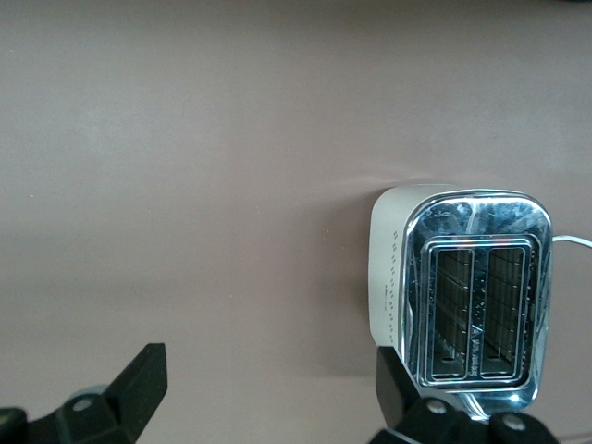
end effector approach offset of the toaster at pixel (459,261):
0.206 m
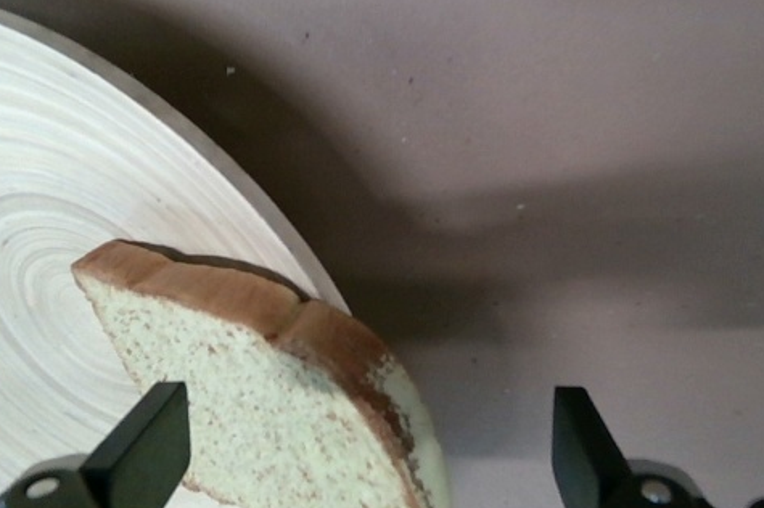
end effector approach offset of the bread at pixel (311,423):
0.012 m
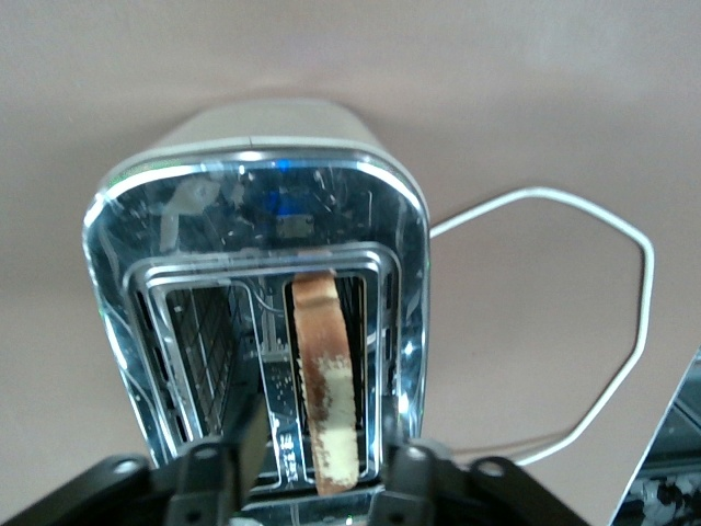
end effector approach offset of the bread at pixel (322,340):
0.014 m
